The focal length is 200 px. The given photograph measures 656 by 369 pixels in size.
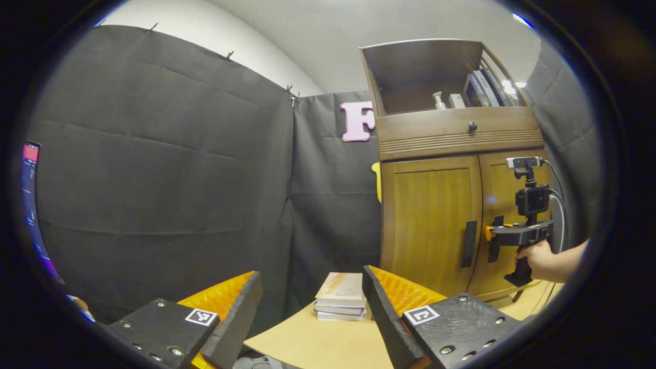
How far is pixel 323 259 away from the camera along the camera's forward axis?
1.053 meters

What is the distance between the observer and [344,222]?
3.360 ft

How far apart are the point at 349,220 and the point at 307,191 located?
298 millimetres

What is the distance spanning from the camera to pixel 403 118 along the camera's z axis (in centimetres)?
49.7

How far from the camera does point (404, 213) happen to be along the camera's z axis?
1.552ft

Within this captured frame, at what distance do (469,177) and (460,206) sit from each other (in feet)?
0.279

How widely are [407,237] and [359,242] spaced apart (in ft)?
1.827

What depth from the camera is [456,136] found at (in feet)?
1.405

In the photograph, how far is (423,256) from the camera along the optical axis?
436 mm

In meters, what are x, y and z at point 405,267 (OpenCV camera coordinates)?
(0.212, 0.251, 0.452)

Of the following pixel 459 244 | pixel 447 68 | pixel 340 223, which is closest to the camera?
pixel 459 244

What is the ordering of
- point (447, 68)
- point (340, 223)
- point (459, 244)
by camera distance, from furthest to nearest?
point (340, 223) > point (447, 68) > point (459, 244)

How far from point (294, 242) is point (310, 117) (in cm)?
87.1

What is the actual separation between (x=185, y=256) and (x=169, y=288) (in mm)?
180

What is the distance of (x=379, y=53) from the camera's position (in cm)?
62.6

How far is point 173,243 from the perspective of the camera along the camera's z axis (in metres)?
0.511

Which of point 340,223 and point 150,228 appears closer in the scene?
point 150,228

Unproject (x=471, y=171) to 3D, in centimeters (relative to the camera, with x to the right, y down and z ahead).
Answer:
(37.5, -3.5, 40.5)

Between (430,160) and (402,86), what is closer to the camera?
(430,160)

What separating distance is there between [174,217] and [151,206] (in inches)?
4.23

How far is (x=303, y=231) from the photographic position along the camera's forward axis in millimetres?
1084

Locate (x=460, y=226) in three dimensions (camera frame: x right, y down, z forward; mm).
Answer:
(341, 123, 403)

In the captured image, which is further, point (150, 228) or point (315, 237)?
point (315, 237)
